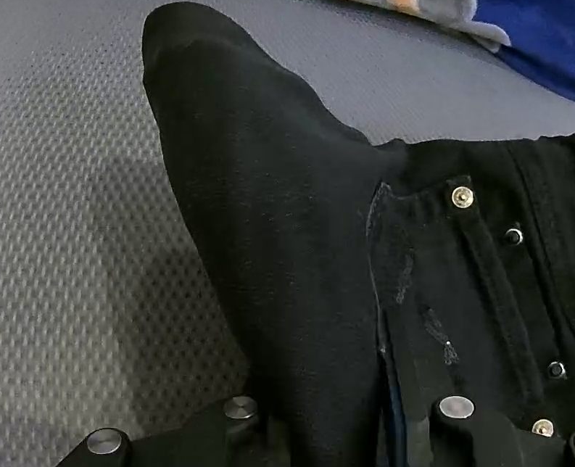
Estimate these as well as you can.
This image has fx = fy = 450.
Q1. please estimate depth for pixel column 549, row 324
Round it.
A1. 7 in.

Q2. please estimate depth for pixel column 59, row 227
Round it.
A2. 7 in.

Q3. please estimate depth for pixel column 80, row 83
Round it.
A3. 8 in.

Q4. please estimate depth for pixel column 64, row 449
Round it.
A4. 5 in.

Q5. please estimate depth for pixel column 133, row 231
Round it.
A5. 7 in.

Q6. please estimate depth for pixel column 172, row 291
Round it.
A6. 7 in.

